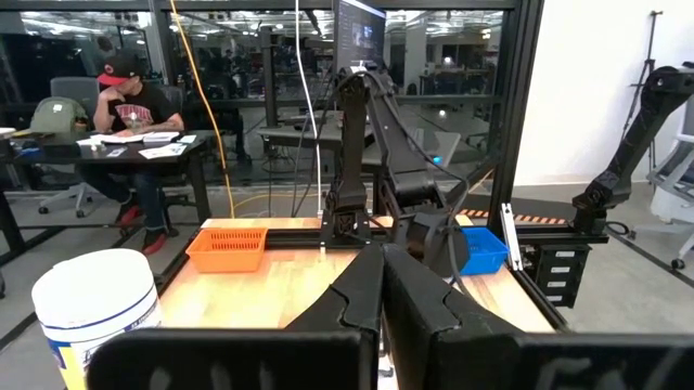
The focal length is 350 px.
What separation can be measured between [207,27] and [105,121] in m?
1.42

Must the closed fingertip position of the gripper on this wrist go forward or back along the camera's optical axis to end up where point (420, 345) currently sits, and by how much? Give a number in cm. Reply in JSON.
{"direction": "back", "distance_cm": 4.3}

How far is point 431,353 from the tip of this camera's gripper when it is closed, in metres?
0.05

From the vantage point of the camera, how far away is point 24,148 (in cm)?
200.5

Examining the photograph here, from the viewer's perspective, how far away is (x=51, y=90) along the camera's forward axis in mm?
2928

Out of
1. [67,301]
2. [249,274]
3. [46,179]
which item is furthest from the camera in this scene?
[46,179]

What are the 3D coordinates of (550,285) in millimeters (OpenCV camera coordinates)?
(494, 214, 860)

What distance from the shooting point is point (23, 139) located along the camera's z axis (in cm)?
217.7

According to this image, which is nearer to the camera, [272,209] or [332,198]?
[332,198]

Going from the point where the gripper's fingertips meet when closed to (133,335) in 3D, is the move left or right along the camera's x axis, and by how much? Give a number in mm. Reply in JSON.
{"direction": "left", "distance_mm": 32}

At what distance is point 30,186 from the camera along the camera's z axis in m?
3.36

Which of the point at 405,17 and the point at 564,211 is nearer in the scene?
the point at 564,211

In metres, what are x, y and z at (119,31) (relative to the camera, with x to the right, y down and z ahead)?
(-1.985, -1.439, 2.993)

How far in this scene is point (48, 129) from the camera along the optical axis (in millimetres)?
2523

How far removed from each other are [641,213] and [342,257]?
3.13 metres

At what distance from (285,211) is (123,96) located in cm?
134.1

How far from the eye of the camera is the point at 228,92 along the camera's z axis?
3.27 metres

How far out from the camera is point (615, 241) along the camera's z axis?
8.057ft

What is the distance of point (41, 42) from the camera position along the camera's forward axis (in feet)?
9.88

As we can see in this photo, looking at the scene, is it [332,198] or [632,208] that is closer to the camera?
[332,198]

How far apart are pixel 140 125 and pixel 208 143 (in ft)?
1.64

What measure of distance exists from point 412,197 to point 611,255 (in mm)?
2450

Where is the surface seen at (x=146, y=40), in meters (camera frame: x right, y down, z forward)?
(-1.759, -1.370, 3.010)

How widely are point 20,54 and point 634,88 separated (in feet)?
17.51

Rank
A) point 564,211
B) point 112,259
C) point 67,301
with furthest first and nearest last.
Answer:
point 564,211
point 112,259
point 67,301

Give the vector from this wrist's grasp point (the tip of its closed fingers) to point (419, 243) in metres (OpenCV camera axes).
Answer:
(0.077, 0.037, 0.333)

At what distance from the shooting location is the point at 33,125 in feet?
8.34
